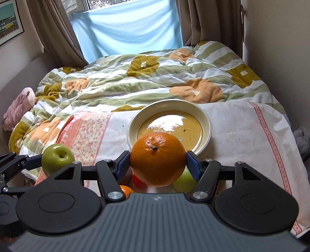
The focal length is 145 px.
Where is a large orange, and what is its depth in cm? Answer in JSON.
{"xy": [157, 158], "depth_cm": 12.0}
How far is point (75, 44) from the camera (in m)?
1.30
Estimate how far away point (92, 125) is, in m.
0.44
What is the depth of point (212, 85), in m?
0.73
